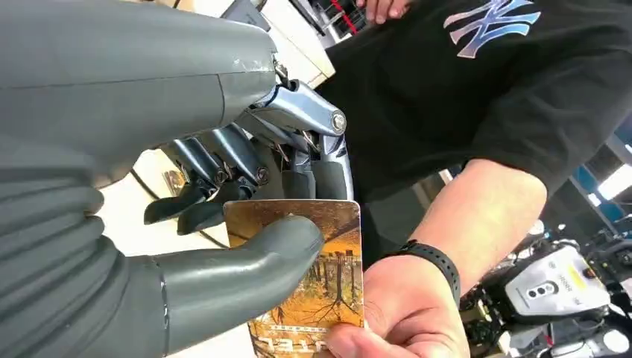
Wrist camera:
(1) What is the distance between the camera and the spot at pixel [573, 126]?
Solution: 371 mm
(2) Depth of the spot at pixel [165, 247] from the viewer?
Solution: 382 mm
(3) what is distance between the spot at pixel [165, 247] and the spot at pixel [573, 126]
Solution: 497 mm
